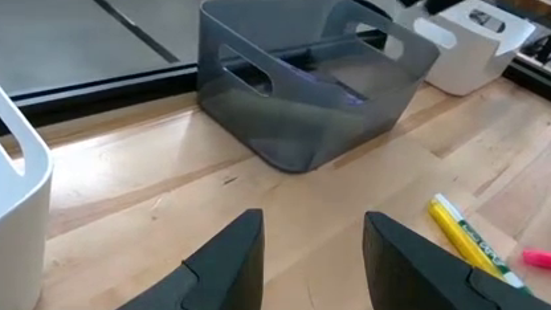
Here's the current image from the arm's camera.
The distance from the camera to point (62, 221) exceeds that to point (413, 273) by 168mm.
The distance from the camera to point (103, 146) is 303mm.
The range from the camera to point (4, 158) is 208mm.
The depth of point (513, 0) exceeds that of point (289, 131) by 1198mm.
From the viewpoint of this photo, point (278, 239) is 273mm away.
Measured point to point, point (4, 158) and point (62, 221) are 52mm apart.
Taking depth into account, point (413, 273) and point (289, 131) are 234mm apart.
